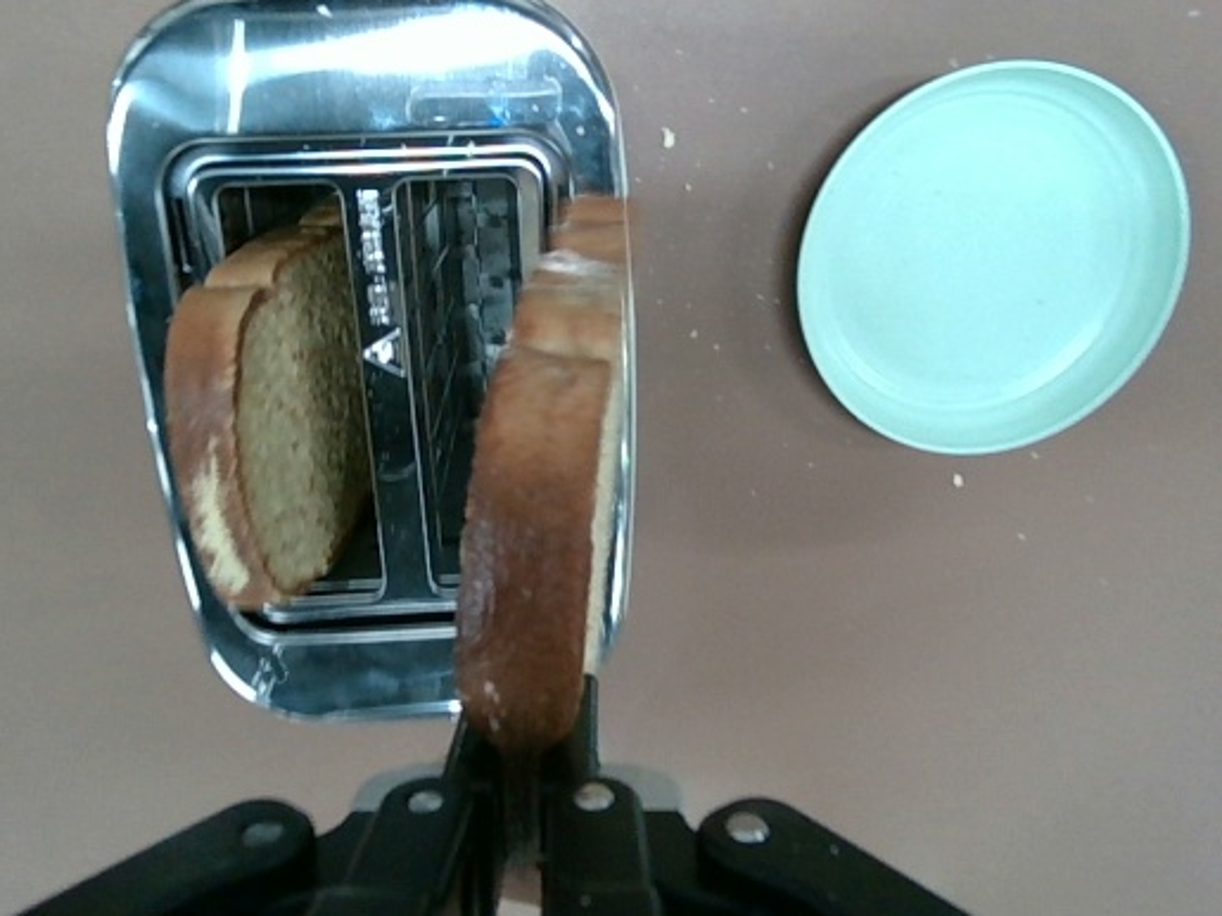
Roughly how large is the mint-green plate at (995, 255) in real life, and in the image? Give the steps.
Physical size: about 19.9 cm
Edges: (845, 406), (1142, 109)
Size in pixels = sqrt((1142 - 845)^2 + (406 - 109)^2) = 420 px
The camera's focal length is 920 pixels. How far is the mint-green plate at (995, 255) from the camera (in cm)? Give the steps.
Depth = focal length * physical size / size in pixels = 920 * 19.9 / 420 = 43.6 cm
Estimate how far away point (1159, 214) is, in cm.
45.8
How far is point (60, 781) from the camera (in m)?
0.542
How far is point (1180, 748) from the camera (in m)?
0.595
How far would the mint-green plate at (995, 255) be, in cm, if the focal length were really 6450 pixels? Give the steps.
Depth = focal length * physical size / size in pixels = 6450 * 19.9 / 420 = 305.6 cm
